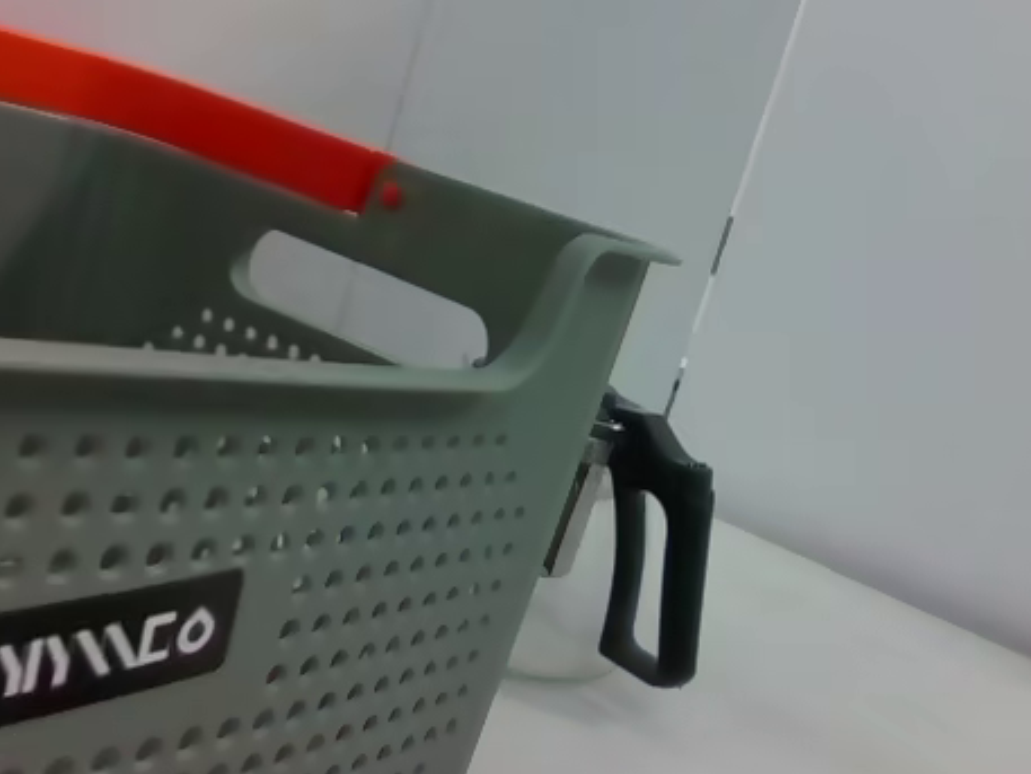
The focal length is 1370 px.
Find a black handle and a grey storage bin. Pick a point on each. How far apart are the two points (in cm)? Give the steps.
Black handle: at (648, 463), depth ≈ 55.1 cm
Grey storage bin: at (23, 459), depth ≈ 21.8 cm
Offset across the image ≈ 13.0 cm
Depth offset = 55.1 - 21.8 = 33.3 cm
Distance = √(offset across the image² + depth offset²) = √(13.0² + 33.3²) = 35.7 cm
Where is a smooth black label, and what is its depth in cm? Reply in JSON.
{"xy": [48, 660], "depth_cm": 23.5}
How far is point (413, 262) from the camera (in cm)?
44.3
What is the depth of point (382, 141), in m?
0.64
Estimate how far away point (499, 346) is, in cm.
41.7
